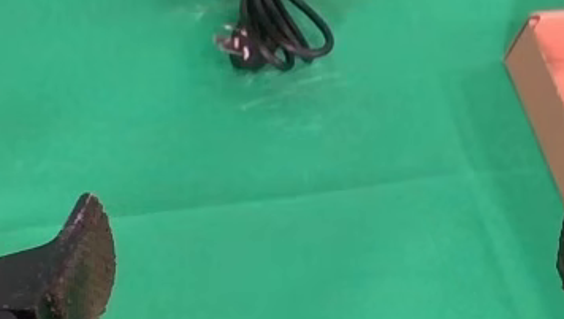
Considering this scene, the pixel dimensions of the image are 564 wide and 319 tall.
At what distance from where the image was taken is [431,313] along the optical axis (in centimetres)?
41.2

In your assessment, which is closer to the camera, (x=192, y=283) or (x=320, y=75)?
(x=192, y=283)

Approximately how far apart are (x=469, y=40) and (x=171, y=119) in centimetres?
24.0

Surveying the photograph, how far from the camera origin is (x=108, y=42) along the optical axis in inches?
18.70

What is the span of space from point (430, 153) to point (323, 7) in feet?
0.463

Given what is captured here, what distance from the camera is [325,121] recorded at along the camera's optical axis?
47.2cm

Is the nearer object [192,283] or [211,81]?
[192,283]

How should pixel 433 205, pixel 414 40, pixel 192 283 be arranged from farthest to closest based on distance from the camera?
pixel 414 40 > pixel 433 205 > pixel 192 283

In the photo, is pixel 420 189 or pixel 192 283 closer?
pixel 192 283

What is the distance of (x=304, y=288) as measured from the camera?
0.407 meters

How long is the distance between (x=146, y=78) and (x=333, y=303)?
193 millimetres

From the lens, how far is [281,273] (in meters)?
0.409

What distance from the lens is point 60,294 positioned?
113 mm

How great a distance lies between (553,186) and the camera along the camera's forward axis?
476mm

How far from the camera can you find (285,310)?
39.8 centimetres

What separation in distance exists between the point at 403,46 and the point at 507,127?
0.318 ft

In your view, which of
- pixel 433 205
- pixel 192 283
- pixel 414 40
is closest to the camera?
pixel 192 283

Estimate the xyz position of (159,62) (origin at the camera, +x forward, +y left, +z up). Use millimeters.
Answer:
(474, 84, 66)

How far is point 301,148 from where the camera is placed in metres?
0.457

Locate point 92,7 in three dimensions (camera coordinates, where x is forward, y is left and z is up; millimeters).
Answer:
(489, 133, 107)

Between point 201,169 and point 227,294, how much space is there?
0.084m

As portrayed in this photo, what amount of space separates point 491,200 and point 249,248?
0.553 feet

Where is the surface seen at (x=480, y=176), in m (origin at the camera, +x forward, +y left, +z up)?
(0.470, -0.135, -0.012)
